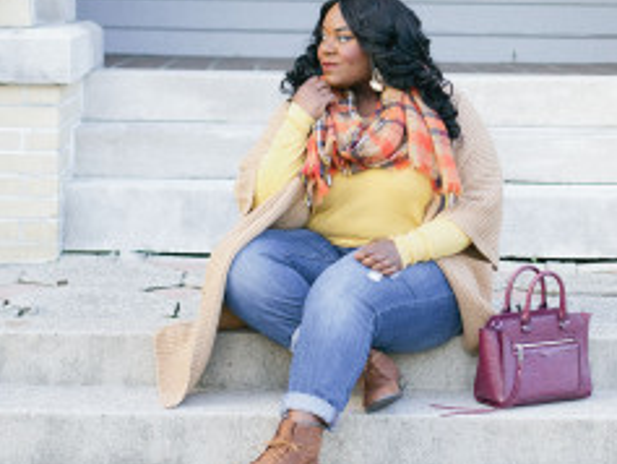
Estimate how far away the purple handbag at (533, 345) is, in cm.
435.5
